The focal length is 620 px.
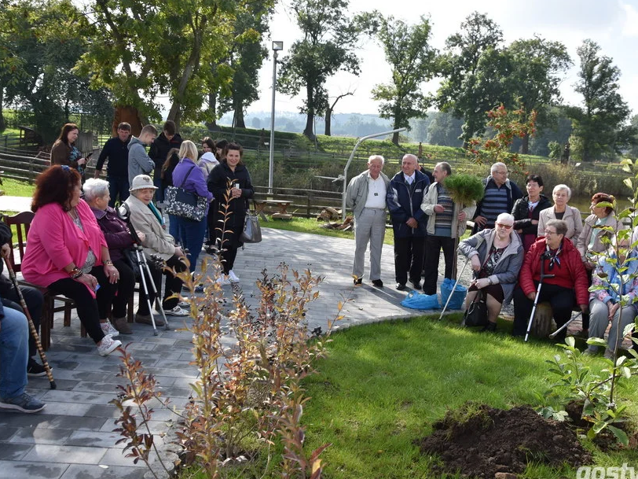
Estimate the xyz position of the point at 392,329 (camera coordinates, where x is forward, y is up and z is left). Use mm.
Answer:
(6856, -1003, -817)

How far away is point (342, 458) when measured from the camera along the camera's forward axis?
3900 millimetres

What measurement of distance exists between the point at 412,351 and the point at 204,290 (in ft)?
10.6

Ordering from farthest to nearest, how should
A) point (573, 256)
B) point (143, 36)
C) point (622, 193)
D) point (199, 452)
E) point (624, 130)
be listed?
point (624, 130) → point (622, 193) → point (143, 36) → point (573, 256) → point (199, 452)

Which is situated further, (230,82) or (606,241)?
(230,82)

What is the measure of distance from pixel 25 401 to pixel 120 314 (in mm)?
1956

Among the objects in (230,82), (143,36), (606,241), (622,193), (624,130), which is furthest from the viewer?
(624,130)

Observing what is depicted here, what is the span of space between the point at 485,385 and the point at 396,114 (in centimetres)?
4949

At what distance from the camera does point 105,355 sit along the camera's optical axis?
18.0 feet

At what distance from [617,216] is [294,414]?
9.29 ft

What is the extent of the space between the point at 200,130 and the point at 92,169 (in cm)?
2085

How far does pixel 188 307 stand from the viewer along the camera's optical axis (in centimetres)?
716

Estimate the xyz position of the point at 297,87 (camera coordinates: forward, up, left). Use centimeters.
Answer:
(5229, 1275, 180)

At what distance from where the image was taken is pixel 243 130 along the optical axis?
4944 cm

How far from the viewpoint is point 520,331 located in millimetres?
6839

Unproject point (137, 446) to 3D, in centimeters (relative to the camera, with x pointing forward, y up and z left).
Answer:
(277, -91, 80)

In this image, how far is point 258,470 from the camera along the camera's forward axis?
3.76 m

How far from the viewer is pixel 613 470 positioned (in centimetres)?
379

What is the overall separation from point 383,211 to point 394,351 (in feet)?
10.4

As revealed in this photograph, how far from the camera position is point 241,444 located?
4.00m

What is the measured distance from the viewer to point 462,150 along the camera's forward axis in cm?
4963

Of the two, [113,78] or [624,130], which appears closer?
[113,78]

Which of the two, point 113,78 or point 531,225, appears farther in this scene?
point 113,78
